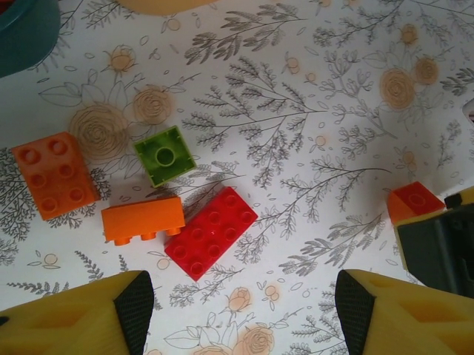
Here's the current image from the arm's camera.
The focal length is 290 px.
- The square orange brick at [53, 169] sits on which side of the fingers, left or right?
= left
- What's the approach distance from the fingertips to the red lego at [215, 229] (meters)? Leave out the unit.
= 0.095
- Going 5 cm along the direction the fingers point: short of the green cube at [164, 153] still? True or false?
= True
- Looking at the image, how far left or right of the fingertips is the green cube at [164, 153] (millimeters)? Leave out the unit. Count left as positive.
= 52
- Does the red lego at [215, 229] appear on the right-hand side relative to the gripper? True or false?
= False
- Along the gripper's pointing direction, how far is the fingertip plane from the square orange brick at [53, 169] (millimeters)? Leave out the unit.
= 90
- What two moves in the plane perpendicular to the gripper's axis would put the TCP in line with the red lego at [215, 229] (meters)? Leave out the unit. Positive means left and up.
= (0.019, -0.048)
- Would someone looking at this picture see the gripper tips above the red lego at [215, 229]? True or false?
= False
